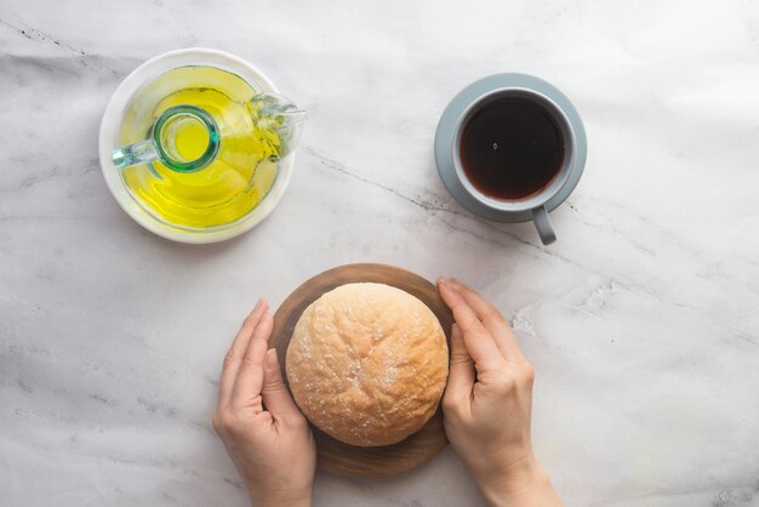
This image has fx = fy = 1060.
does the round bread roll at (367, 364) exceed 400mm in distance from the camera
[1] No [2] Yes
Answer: 2
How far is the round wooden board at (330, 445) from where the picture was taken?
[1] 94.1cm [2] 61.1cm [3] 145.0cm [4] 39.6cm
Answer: 1
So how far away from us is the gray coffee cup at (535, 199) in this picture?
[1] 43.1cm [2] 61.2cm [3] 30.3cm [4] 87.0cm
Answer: 4
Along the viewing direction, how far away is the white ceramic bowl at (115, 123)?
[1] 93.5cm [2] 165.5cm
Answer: 1
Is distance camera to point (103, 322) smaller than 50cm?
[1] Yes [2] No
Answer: 2
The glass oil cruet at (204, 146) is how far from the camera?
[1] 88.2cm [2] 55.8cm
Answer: 1
